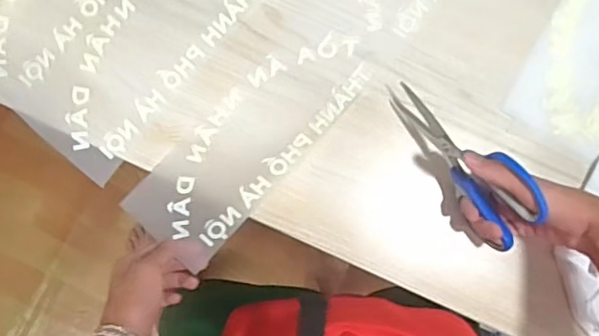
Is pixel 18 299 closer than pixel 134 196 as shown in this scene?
No

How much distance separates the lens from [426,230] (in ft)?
1.978

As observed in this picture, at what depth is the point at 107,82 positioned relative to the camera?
0.613 m

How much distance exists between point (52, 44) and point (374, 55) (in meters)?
0.340

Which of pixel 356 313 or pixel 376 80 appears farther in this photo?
pixel 376 80

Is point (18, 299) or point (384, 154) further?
point (18, 299)

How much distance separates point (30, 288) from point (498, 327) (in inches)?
45.16

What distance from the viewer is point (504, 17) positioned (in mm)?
615

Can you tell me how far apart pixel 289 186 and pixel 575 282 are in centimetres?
30.8

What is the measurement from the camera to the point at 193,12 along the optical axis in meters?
0.616

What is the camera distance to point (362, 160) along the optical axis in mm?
603

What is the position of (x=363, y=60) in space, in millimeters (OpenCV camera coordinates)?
(67, -114, 613)

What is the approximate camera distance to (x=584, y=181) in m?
0.603

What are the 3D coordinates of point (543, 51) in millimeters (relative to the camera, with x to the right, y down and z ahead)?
(258, -123, 614)

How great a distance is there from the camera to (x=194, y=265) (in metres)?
0.545

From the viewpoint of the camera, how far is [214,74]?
611mm

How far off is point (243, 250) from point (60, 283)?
471 millimetres

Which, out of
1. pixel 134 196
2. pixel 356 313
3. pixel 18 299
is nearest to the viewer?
pixel 356 313

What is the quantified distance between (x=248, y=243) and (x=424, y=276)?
0.724 meters

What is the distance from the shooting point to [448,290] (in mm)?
599

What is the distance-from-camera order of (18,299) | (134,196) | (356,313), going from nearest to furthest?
1. (356,313)
2. (134,196)
3. (18,299)

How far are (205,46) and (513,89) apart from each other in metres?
0.327

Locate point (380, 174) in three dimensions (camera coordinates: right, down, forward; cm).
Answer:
(8.4, 0.7, 60.5)
